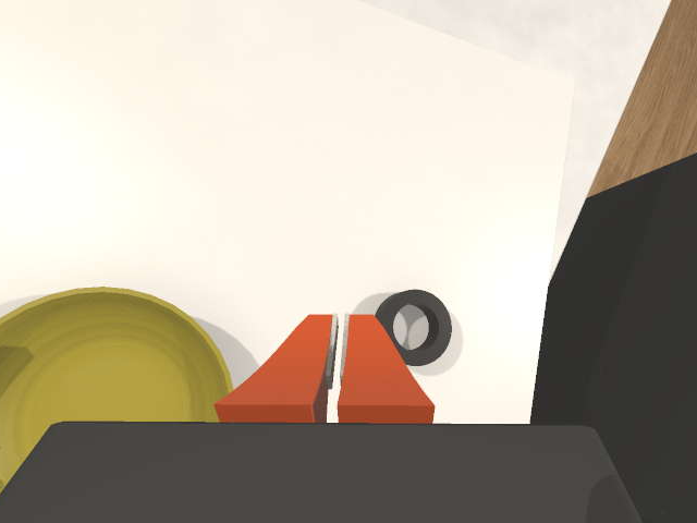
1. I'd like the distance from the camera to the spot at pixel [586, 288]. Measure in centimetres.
72.3cm
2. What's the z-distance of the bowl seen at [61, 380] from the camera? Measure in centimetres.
24.0cm
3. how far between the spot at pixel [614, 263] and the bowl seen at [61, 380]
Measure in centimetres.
78.5cm
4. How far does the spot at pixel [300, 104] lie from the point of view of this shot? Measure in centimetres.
29.5cm
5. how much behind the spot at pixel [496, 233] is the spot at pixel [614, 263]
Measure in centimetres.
38.3cm
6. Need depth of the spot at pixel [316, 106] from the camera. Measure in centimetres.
29.7cm
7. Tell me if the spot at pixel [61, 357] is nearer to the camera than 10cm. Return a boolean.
False
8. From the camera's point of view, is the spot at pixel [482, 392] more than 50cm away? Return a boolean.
False
